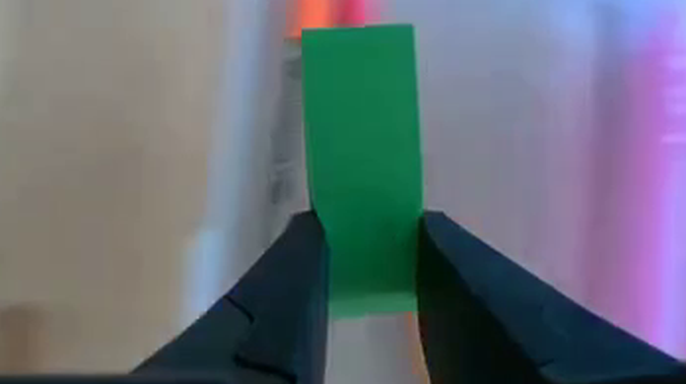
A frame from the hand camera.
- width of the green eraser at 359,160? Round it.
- About 2 cm
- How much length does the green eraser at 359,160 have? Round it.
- About 4 cm
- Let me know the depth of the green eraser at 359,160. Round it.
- About 10 cm
